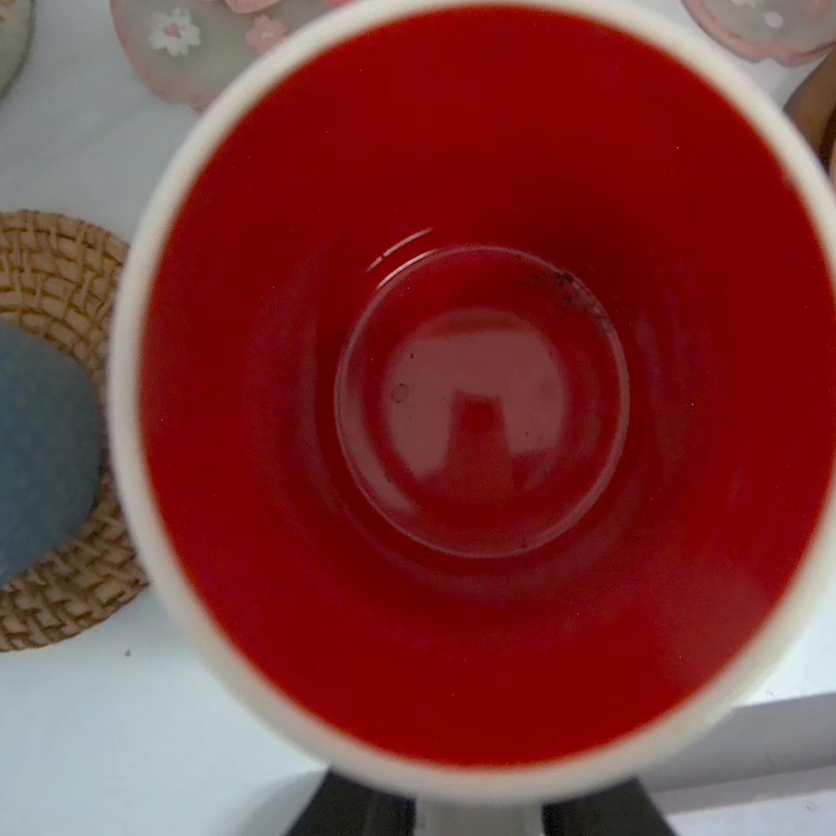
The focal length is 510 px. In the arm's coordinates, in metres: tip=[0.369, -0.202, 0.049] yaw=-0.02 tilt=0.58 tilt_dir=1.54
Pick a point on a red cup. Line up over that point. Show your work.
Red cup: pixel (490, 402)
Going straight down, the gripper lands at: (472, 597)
Gap right in the picture ~ 0.004 m
Gap up in the picture ~ 0.048 m
Picture right, in the arm's axes = (cos(yaw), sin(yaw)) = (cos(-0.02), sin(-0.02)) = (1.000, -0.020)
Picture up, in the arm's axes = (-sin(yaw), cos(yaw)) = (0.020, 1.000)
Move = gap right * picture right + gap up * picture up = 0.004 * (1.000, -0.020) + 0.048 * (0.020, 1.000) = (0.005, 0.048) m
Goal = tip + move = (0.369, -0.202) + (0.005, 0.048) = (0.374, -0.154) m
Length of the move = sqrt(0.005**2 + 0.048**2) = 0.048 m
Lined up already (within 0.02 m)? 0.048 >= 0.02, so no
